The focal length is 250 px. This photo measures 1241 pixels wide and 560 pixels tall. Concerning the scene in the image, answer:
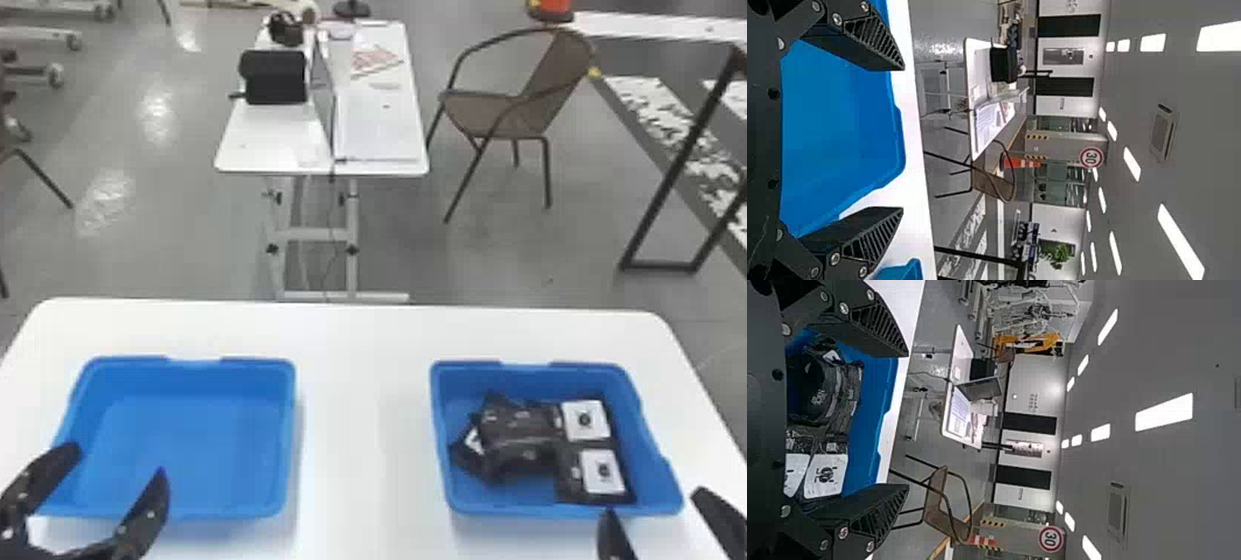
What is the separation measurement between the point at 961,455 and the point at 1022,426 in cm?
474.8

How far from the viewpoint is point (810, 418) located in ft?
1.243

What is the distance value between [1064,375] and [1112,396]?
13.613ft

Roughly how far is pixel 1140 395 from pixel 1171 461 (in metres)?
1.250

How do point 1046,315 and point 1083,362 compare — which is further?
point 1083,362

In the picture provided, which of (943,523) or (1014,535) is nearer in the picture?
(943,523)

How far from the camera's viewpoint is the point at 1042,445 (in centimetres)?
909.5

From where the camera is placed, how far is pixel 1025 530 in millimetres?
7571

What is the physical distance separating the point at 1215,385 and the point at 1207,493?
95.8 centimetres

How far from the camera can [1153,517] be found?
118.76 inches

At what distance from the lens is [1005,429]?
9.211 metres

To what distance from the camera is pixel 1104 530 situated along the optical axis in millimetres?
4512

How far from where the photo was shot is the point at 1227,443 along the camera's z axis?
2.053m

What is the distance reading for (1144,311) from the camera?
12.962 ft

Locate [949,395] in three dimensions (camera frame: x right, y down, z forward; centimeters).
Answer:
(-24.4, -11.9, 126.4)

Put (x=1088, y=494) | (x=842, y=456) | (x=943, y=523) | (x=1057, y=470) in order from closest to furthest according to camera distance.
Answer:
(x=842, y=456) → (x=943, y=523) → (x=1088, y=494) → (x=1057, y=470)

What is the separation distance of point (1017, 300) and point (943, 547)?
4897 millimetres

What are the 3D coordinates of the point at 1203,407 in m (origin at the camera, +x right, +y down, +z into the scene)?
(1.943, -0.105, 2.376)

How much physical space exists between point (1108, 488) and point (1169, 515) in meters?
1.834

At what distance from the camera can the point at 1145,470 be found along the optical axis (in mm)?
3316

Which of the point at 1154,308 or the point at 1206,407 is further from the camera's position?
the point at 1154,308

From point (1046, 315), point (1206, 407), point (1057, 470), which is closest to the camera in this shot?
point (1206, 407)

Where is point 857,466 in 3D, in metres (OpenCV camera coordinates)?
(-0.260, 0.089, 0.463)
